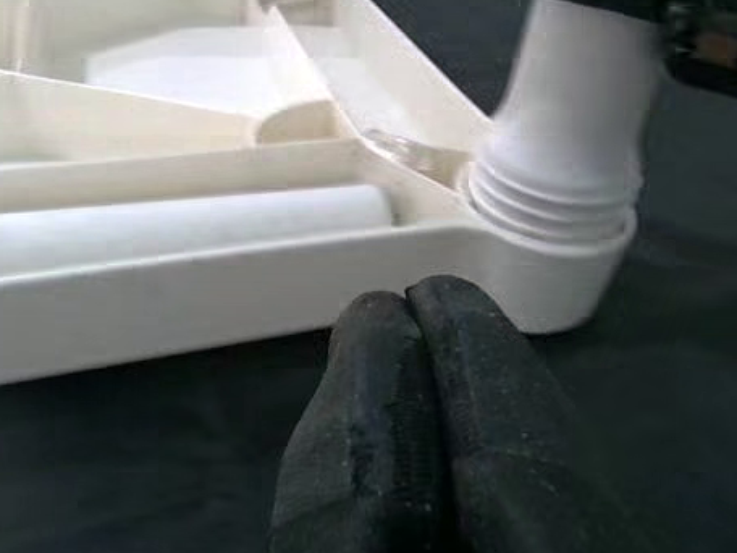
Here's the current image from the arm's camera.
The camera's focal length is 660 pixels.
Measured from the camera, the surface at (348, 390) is 0.07 meters away.
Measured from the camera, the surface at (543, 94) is 0.17 meters away.
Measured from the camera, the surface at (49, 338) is 0.17 meters away.
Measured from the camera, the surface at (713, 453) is 0.18 meters away.
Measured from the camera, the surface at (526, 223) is 0.19 meters away.
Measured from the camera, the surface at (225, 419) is 0.18 meters away.
